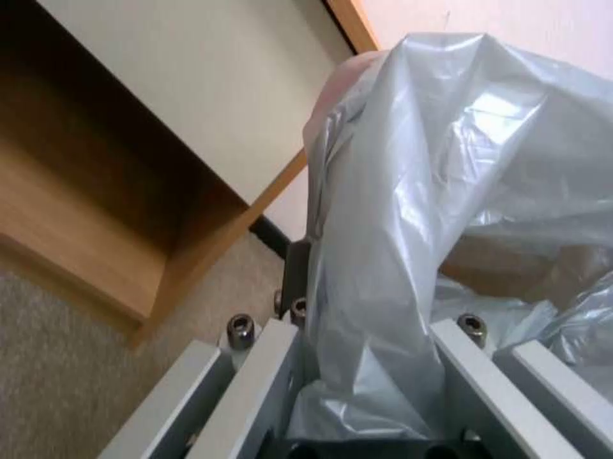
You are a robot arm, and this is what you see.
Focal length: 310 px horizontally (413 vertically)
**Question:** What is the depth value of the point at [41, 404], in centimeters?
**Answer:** 35.4 cm.

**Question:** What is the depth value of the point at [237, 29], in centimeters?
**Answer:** 21.3 cm.

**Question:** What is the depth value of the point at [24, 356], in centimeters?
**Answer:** 35.9 cm.

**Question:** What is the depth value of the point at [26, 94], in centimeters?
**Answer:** 40.1 cm.

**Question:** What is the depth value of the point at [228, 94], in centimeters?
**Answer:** 23.7 cm.

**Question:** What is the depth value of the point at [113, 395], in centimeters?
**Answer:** 41.3 cm.

